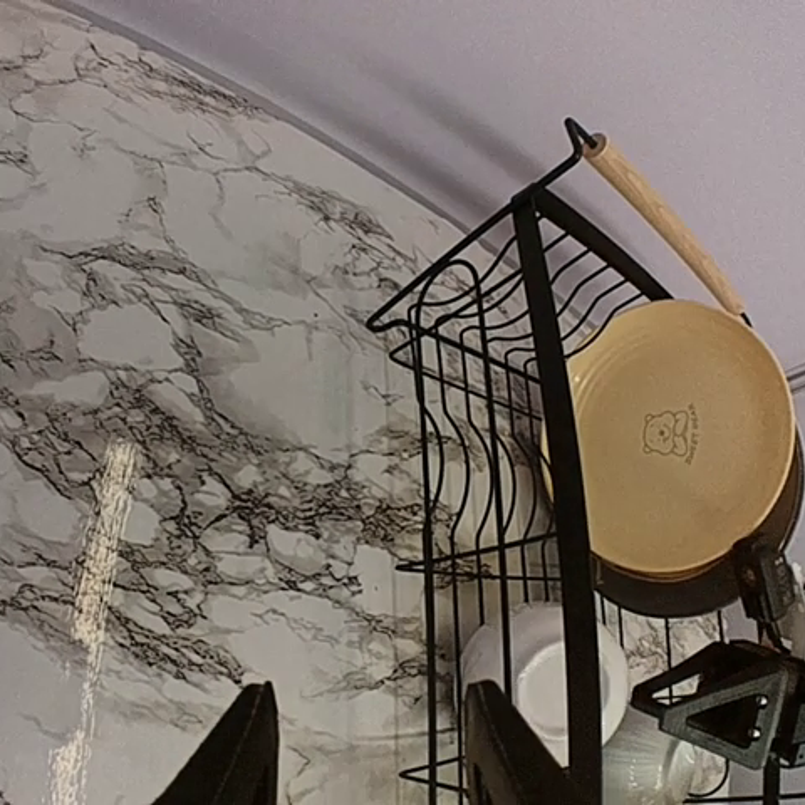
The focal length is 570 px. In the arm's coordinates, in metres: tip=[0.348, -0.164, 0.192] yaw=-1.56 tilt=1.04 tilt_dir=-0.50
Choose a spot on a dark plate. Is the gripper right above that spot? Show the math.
Dark plate: at (703, 594)
Going straight down, the gripper lands at: (118, 667)
Gap right in the picture ≈ 0.355 m
Gap up in the picture ≈ 0.032 m
Picture right, in the arm's axes = (cos(yaw), sin(yaw)) = (cos(-1.56), sin(-1.56)) = (0.011, -1.000)
Picture up, in the arm's axes = (-sin(yaw), cos(yaw)) = (1.000, 0.011)
Move = gap right × picture right + gap up × picture up = 0.355 × (0.011, -1.000) + 0.032 × (1.000, 0.011) = (0.036, -0.355) m
Goal = tip + move = (0.348, -0.164) + (0.036, -0.355) = (0.384, -0.519) m
Distance to move = √(0.036² + (-0.355)²) = 0.357 m
Lined up (within 0.02 m)? 0.357 ≥ 0.02, so no
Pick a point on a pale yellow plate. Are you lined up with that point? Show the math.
Pale yellow plate: at (681, 398)
Going straight down, the gripper lands at: (118, 667)
Gap right in the picture ≈ 0.309 m
Gap up in the picture ≈ 0.166 m
Picture right, in the arm's axes = (cos(yaw), sin(yaw)) = (cos(-1.56), sin(-1.56)) = (0.011, -1.000)
Picture up, in the arm's axes = (-sin(yaw), cos(yaw)) = (1.000, 0.011)
Move = gap right × picture right + gap up × picture up = 0.309 × (0.011, -1.000) + 0.166 × (1.000, 0.011) = (0.169, -0.307) m
Goal = tip + move = (0.348, -0.164) + (0.169, -0.307) = (0.517, -0.471) m
Distance to move = √(0.169² + (-0.307)²) = 0.350 m
Lined up (within 0.02 m)? 0.350 ≥ 0.02, so no
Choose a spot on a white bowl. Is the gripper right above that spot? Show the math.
White bowl: at (535, 624)
Going straight down, the gripper lands at: (118, 667)
Gap right in the picture ≈ 0.227 m
Gap up in the picture ≈ 0.025 m
Picture right, in the arm's axes = (cos(yaw), sin(yaw)) = (cos(-1.56), sin(-1.56)) = (0.011, -1.000)
Picture up, in the arm's axes = (-sin(yaw), cos(yaw)) = (1.000, 0.011)
Move = gap right × picture right + gap up × picture up = 0.227 × (0.011, -1.000) + 0.025 × (1.000, 0.011) = (0.027, -0.227) m
Goal = tip + move = (0.348, -0.164) + (0.027, -0.227) = (0.375, -0.391) m
Distance to move = √(0.027² + (-0.227)²) = 0.229 m
Lined up (within 0.02 m)? 0.229 ≥ 0.02, so no
